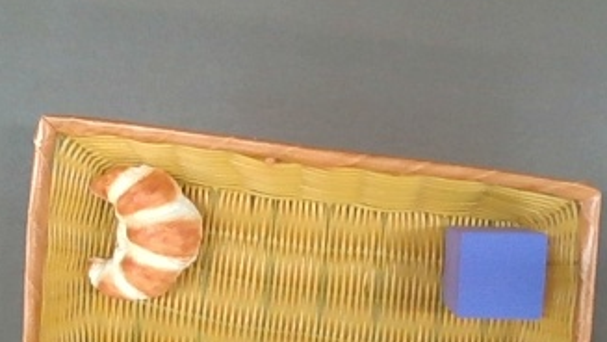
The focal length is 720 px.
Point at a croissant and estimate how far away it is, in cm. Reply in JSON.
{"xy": [160, 229], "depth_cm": 51.1}
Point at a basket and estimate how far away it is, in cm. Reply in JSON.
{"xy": [305, 316], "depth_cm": 56.6}
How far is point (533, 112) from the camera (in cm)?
55.4
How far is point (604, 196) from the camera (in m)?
0.561
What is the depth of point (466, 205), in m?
0.535
